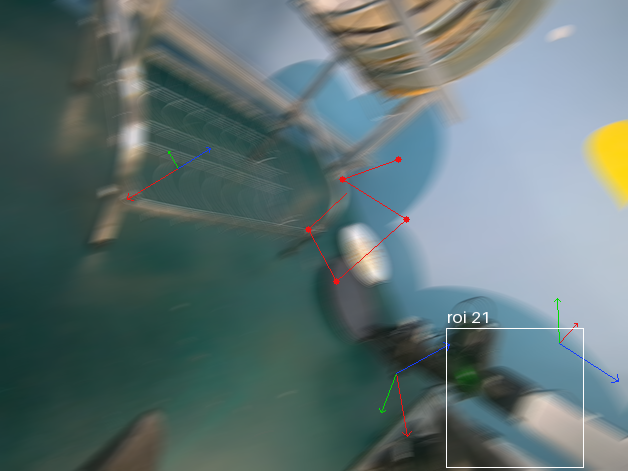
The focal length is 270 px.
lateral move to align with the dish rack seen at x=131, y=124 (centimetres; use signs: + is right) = -12.9
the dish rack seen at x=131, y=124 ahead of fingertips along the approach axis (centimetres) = 16.7
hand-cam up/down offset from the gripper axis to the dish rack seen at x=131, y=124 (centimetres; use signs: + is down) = -8.1
